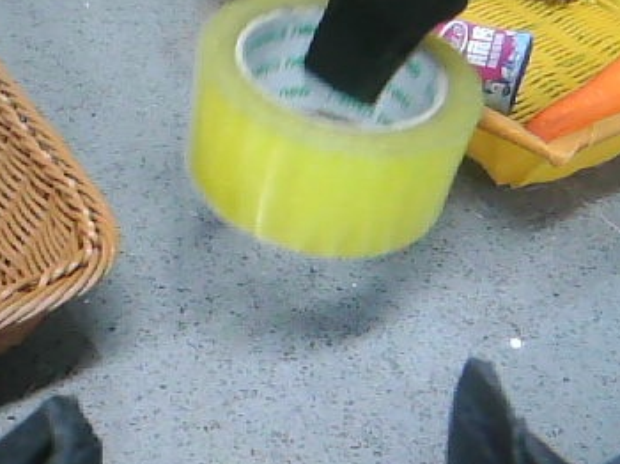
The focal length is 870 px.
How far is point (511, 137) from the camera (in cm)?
40.8
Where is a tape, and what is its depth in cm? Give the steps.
Location: (319, 172)
Edges: (195, 84), (452, 175)
Size in pixels = √((452 − 195)² + (175 − 84)²) = 273 px
Actual size ≈ 10.2 cm
Distance = focal length × actual size / size in pixels = 870 × 10.2 / 273 = 32.5 cm
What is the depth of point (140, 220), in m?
0.440
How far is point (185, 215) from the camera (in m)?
0.446
